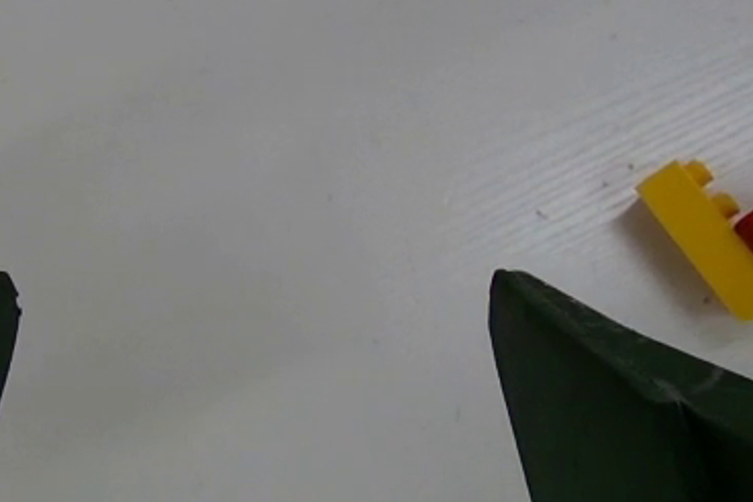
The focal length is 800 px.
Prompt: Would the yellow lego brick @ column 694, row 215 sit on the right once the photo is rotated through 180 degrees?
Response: No.

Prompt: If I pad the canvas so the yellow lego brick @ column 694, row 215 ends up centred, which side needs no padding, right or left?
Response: Left.

